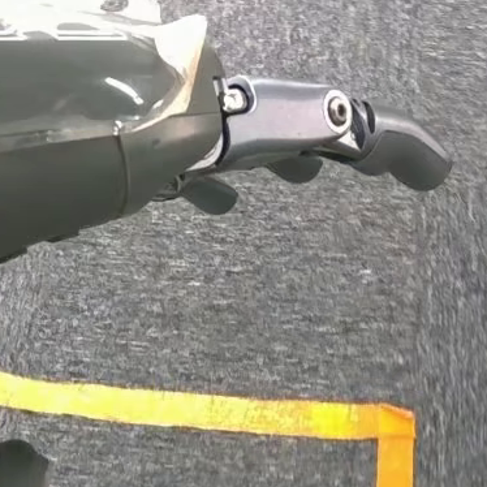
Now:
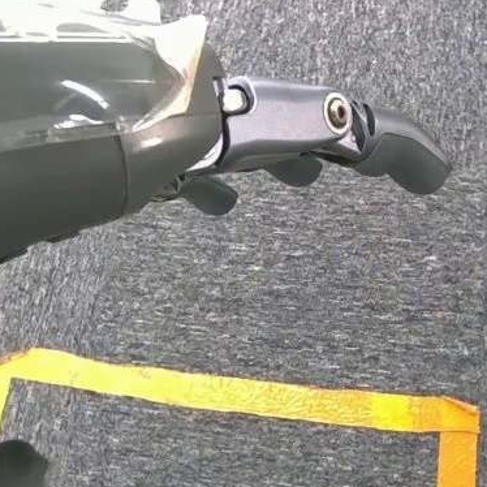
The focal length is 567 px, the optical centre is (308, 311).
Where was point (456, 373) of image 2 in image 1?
[392, 380]
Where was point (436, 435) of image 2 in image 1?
[375, 441]
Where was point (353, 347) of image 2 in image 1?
[293, 358]
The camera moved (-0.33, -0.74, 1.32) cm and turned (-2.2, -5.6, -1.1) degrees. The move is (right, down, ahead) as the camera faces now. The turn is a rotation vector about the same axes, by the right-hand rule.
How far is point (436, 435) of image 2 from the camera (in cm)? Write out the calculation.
Same point in image 1: (375, 441)
Lens distortion: small
Without the rotation = (375, 441) rotated by (2.2, 5.6, 1.1) degrees = (429, 422)
Parallax in y = 422 - 435 = -13 px
Pixels from centre = 422 - 311 = 111 px
Depth = (focal length * move down - pixels from centre * move ahead) / parallax = (567 * (-0.74) - 111 * 1.32) / (-13) = (-419.58 - 146.52) / (-13) = -566.1 / (-13) = 43.5 cm
